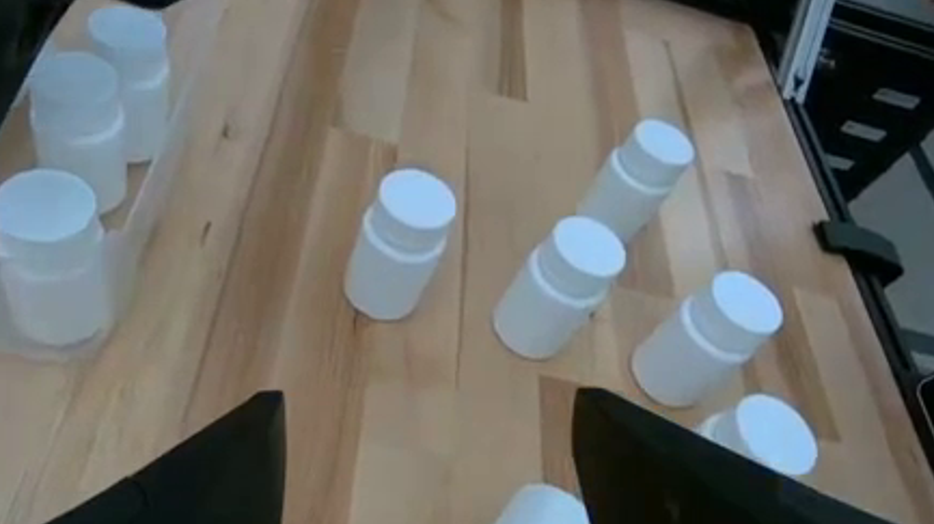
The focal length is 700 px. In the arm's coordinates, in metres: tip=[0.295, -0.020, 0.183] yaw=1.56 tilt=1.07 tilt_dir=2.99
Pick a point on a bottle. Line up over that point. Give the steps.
Bottle: at (557, 292)
Going straight down, the gripper lands: below the image
Gap right in the image ≈ 0.107 m
Gap up in the image ≈ 0.156 m
Image right, in the arm's axes = (cos(yaw), sin(yaw)) = (cos(1.56), sin(1.56)) = (0.011, 1.000)
Image up, in the arm's axes = (-sin(yaw), cos(yaw)) = (-1.000, 0.011)
Move = gap right × image right + gap up × image up = 0.107 × (0.011, 1.000) + 0.156 × (-1.000, 0.011) = (-0.155, 0.109) m
Goal = tip + move = (0.295, -0.020) + (-0.155, 0.109) = (0.140, 0.089) m
Distance to move = √((-0.155)² + 0.109²) = 0.189 m
Lined up to begin with (within 0.02 m)? 0.189 ≥ 0.02, so no
